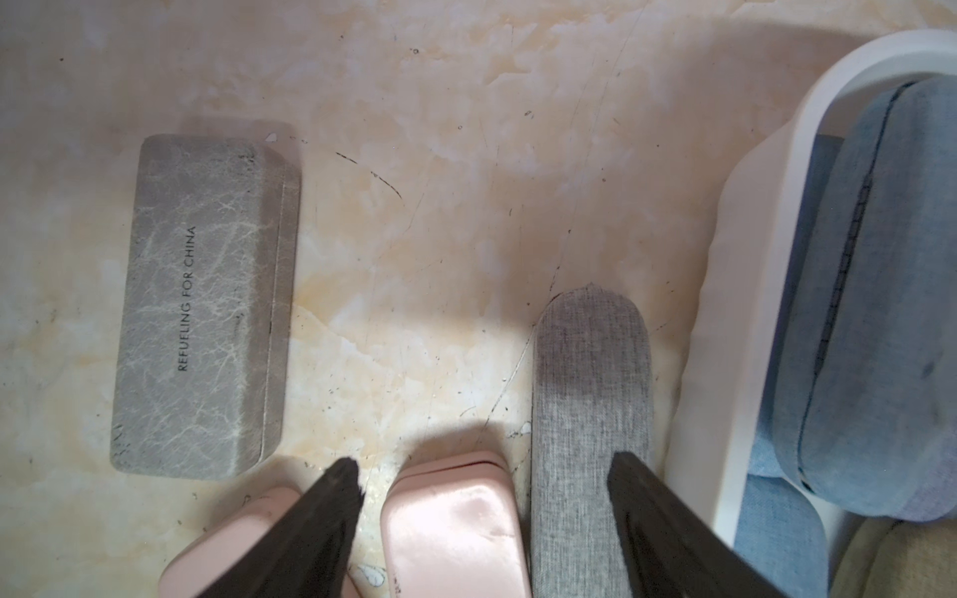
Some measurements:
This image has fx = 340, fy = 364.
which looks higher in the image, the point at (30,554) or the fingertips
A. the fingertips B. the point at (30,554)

A

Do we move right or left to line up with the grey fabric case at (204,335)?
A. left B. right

A

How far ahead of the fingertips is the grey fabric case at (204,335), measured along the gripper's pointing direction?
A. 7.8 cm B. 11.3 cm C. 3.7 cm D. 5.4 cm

A

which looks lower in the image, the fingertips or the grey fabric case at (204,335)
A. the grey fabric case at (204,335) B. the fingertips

B

